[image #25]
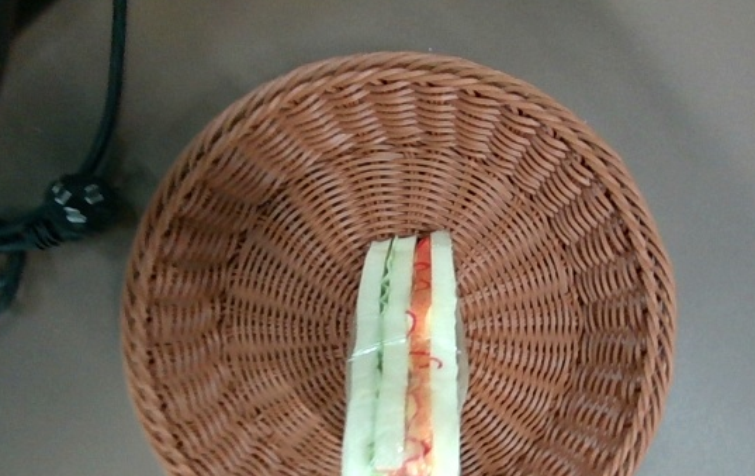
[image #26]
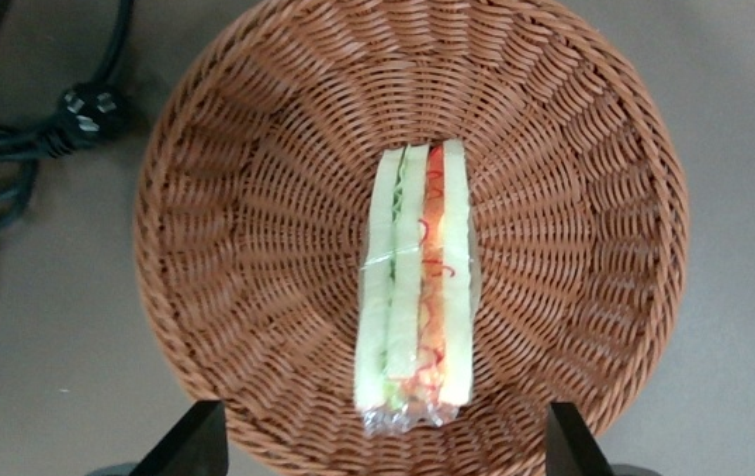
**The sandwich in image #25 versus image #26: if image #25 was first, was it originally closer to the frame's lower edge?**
Yes.

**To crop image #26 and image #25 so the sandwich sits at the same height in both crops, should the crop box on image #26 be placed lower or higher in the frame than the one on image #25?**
Higher.

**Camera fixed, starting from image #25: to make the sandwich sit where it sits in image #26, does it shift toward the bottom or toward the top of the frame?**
Toward the top.

